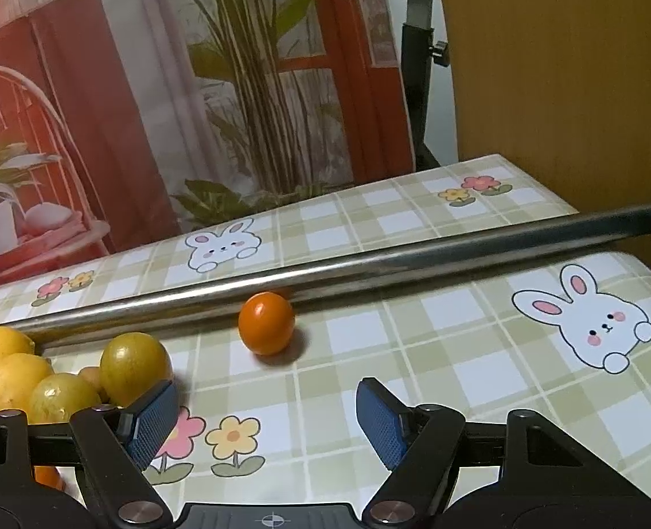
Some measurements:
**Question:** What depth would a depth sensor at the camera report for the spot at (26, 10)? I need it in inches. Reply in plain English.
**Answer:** Approximately 17.6 inches.

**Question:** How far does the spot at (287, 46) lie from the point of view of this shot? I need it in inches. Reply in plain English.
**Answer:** About 23.3 inches from the camera.

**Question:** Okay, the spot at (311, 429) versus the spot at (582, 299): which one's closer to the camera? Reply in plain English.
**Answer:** The spot at (311, 429) is closer to the camera.

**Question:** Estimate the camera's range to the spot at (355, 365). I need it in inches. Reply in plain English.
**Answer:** Estimated at 10.5 inches.

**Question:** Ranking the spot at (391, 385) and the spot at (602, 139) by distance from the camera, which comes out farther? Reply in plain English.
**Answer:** The spot at (602, 139) is farther.

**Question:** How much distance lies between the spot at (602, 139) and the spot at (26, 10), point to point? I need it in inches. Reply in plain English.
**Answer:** Around 30.7 inches.

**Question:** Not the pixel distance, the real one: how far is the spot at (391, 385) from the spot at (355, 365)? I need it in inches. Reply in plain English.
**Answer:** Best guess: 1.1 inches.

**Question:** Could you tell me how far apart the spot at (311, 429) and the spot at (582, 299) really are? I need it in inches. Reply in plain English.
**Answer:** That's roughly 8.4 inches.

